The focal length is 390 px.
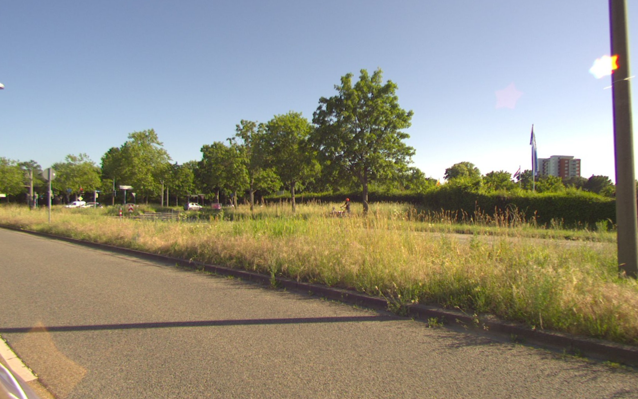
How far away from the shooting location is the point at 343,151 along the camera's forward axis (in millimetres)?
36203

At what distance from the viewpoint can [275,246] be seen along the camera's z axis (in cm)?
807

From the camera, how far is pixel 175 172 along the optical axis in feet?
221

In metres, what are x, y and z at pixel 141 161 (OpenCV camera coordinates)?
(-28.68, -6.00, 64.06)

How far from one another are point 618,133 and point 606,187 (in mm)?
74700

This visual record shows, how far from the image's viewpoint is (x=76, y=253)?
11.0 meters

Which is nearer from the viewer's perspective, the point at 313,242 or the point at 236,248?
the point at 313,242

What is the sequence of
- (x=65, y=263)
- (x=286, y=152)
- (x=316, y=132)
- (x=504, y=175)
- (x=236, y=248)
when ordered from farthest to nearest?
1. (x=504, y=175)
2. (x=286, y=152)
3. (x=316, y=132)
4. (x=65, y=263)
5. (x=236, y=248)

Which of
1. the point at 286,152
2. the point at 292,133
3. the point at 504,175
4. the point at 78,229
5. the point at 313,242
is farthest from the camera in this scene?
the point at 504,175

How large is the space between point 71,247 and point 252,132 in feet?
115

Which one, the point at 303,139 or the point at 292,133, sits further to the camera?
the point at 292,133

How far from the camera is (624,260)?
6.01m

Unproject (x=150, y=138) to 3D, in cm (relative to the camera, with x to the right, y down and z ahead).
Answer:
(-2811, -990, 6601)

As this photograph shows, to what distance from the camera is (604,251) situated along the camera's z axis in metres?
6.53

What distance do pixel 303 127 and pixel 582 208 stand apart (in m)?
24.6

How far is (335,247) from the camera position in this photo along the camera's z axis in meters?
7.55

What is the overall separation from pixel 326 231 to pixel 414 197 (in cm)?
3747

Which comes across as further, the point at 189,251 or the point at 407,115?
the point at 407,115

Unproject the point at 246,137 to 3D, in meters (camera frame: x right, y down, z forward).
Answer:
(-8.91, -7.40, 47.86)

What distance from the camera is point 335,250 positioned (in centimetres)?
836

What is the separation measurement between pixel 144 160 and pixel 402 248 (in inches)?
2586

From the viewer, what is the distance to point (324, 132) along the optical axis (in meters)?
31.2

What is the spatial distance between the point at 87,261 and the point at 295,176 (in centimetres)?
2915
